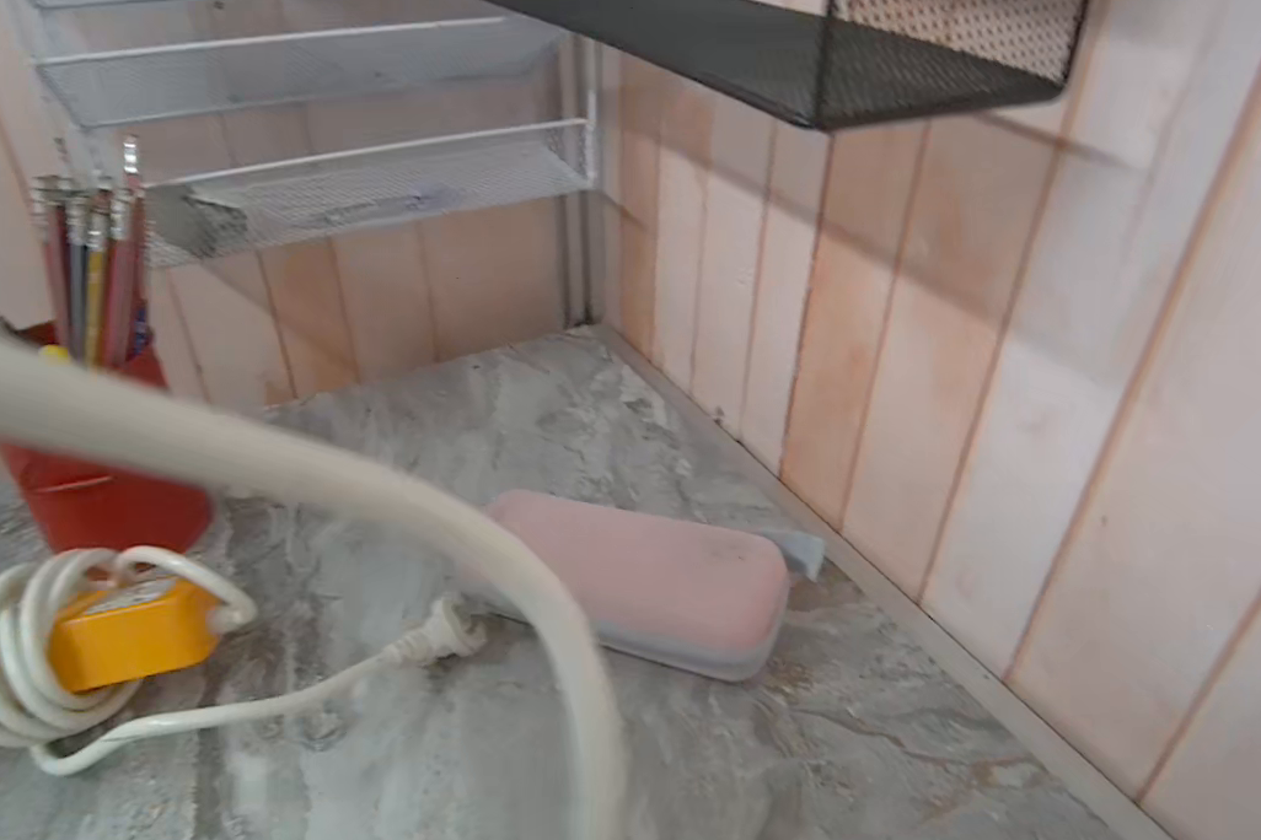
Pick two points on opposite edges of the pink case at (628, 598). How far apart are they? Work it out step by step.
Real span ~ 7.0 cm
Opposite edges: (619, 648), (645, 514)
Span in pixels = sqrt((645 - 619)**2 + (648 - 514)**2) = 136 px
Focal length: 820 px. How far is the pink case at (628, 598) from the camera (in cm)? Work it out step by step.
Distance = focal length * real span / span in pixels = 820 * 7.0 / 136 = 42.2 cm
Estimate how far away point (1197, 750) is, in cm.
35.3
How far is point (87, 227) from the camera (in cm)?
42.2
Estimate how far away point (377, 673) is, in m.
0.424
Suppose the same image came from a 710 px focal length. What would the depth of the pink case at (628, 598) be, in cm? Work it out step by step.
Distance = focal length * real span / span in pixels = 710 * 7.0 / 136 = 36.5 cm
